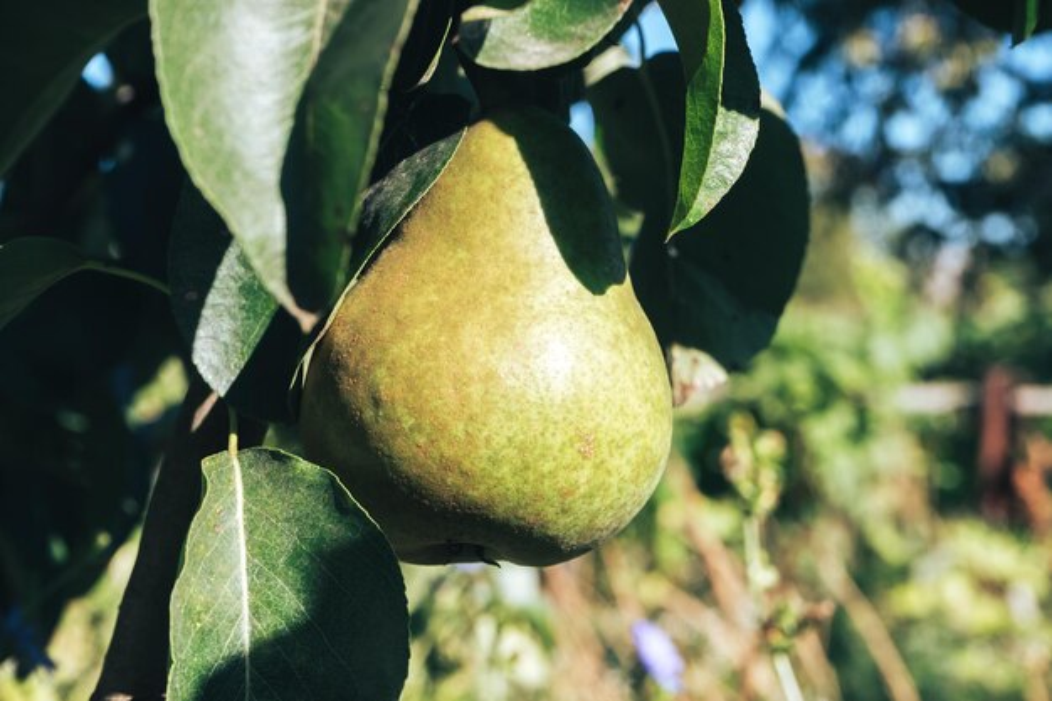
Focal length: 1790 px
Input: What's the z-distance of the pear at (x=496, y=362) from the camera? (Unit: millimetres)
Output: ~357 millimetres
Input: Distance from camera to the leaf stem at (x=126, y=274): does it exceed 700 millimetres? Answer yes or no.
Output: No
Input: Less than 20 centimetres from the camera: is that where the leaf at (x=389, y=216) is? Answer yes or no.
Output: No
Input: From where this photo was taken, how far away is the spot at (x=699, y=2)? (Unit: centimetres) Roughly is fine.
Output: ~35 centimetres
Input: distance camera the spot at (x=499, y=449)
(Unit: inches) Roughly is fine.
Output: ~14 inches
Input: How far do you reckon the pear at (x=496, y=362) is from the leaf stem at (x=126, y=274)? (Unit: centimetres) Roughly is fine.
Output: ~10 centimetres
